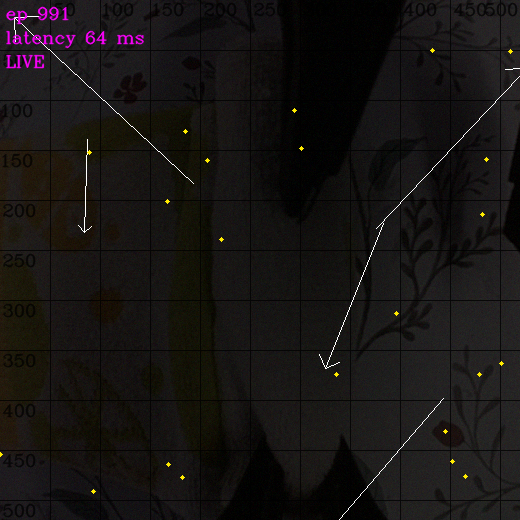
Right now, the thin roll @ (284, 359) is 4 cm from the gripper tips.
